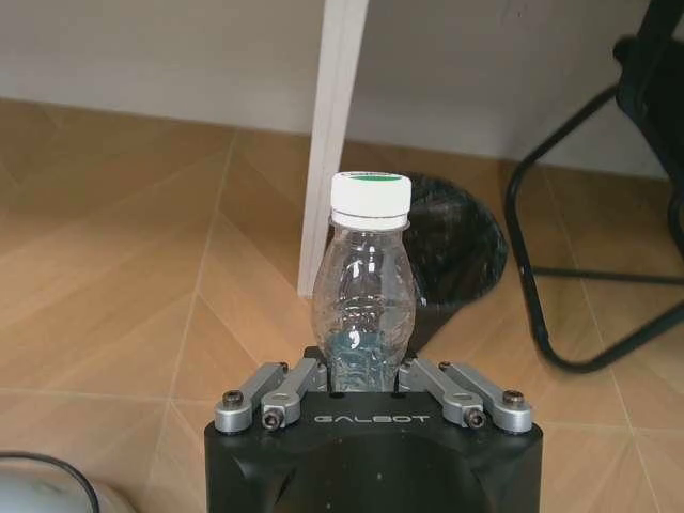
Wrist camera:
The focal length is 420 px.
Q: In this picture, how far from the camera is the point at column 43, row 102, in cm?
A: about 101.6 centimeters
